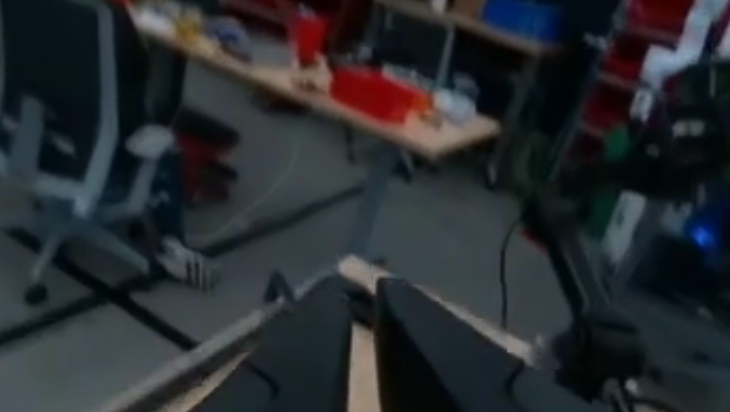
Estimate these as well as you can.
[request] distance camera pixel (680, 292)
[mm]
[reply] Approximately 2759 millimetres.
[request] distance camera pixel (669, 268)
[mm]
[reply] Approximately 2761 millimetres.
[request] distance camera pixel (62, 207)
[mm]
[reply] Approximately 2306 millimetres.
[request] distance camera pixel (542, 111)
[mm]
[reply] Approximately 4481 millimetres.
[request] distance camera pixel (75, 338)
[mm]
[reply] Approximately 2038 millimetres.
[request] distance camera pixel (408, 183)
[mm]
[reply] Approximately 4096 millimetres.
